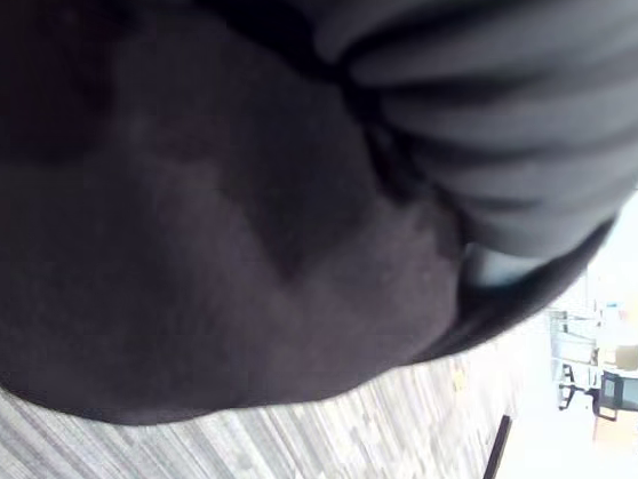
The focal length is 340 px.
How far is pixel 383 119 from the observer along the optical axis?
0.093 m

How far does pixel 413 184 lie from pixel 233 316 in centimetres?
5.9

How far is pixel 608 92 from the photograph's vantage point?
74 millimetres

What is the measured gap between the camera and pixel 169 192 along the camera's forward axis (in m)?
0.089

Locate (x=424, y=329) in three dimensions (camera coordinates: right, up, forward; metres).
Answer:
(0.031, -0.027, 0.101)

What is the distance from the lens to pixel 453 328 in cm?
10.1

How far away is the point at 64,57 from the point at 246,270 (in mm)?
66

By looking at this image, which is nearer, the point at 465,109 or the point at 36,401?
the point at 465,109

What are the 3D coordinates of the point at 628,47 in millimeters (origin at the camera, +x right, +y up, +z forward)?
(62, 39, 72)

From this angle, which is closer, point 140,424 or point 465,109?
point 465,109

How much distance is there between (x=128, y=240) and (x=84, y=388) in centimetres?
5.2

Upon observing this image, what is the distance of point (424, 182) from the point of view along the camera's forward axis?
0.089 meters

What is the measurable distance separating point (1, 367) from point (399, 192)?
13.3cm

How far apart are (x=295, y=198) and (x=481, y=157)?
45mm

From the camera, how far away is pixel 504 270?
0.095 m

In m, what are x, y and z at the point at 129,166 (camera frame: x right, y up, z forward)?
(-0.048, 0.018, 0.087)

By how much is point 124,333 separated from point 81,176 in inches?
1.72

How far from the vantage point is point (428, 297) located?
0.098m

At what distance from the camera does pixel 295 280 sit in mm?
94

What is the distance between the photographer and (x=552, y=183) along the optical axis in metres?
0.076
